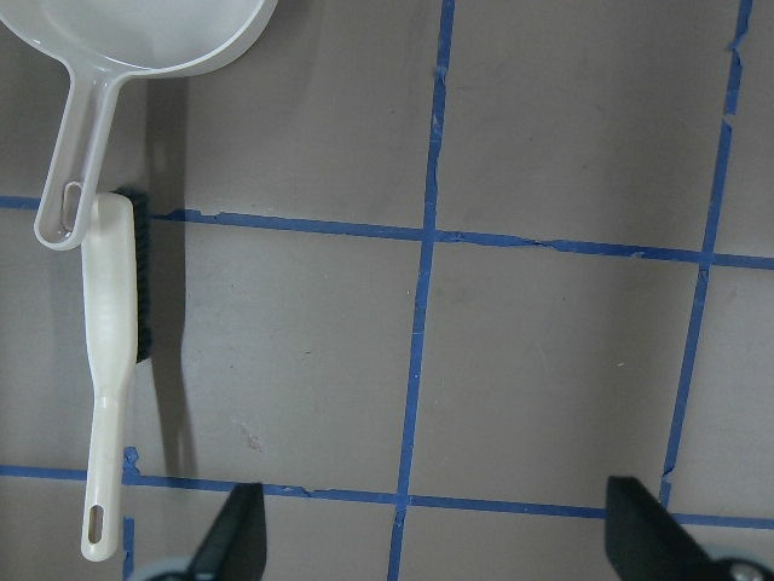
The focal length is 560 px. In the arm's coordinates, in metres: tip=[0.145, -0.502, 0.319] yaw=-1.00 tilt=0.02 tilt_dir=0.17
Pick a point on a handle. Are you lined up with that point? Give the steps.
Handle: pixel (85, 132)
Where the gripper would land: (401, 323)
Error right in the image: about -0.219 m
Error up in the image: about 0.150 m
Image right, in the arm's axes = (cos(yaw), sin(yaw)) = (cos(-1.00), sin(-1.00)) = (0.540, -0.841)
Image up, in the arm's axes = (-sin(yaw), cos(yaw)) = (0.841, 0.540)
Move = error right * image right + error up * image up = -0.219 * (0.540, -0.841) + 0.150 * (0.841, 0.540) = (0.008, 0.265) m
New position = tip + move = (0.145, -0.502) + (0.008, 0.265) = (0.153, -0.237) m
Distance to move = sqrt(0.008^2 + 0.265^2) = 0.265 m
Lined up (within 0.02 m)? 0.265 >= 0.02, so no
